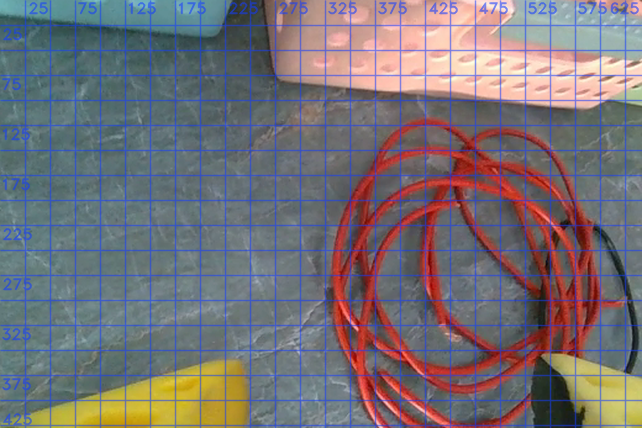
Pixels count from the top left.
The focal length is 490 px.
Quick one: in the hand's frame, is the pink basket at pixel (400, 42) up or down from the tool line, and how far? 4.7 cm up
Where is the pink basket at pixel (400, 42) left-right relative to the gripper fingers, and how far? 0.4 cm right
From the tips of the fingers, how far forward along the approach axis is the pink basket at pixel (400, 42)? 12.0 cm
